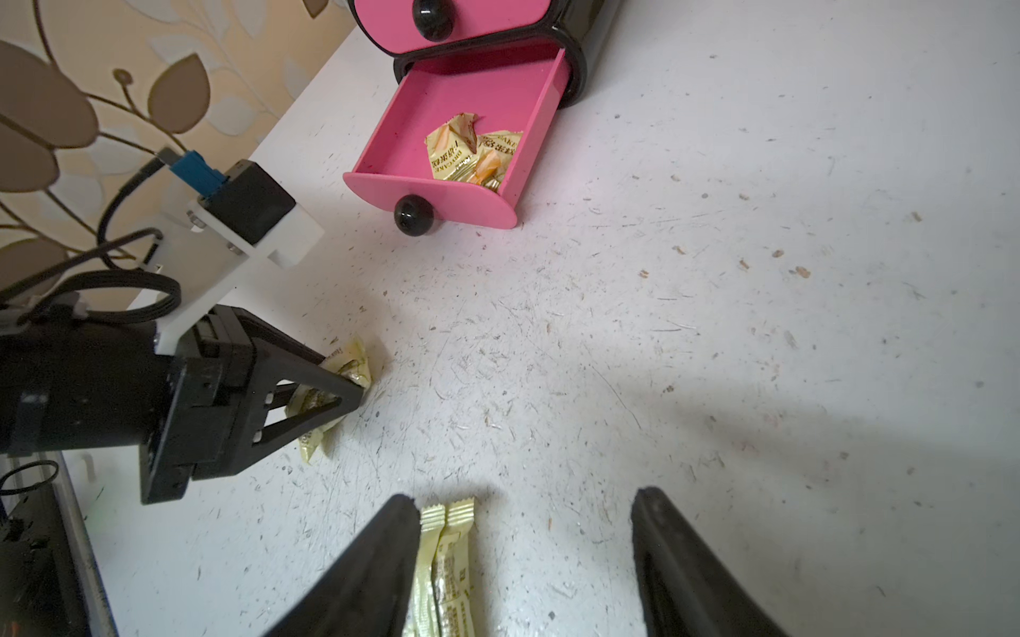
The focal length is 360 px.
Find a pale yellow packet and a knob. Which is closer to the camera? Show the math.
Pale yellow packet: at (451, 580), depth ≈ 16.2 cm
Knob: at (416, 213), depth ≈ 27.8 cm
Comparison: 16.2 < 27.8
Closer: pale yellow packet
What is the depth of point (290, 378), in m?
0.208
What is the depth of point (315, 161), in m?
0.445
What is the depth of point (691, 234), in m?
0.218
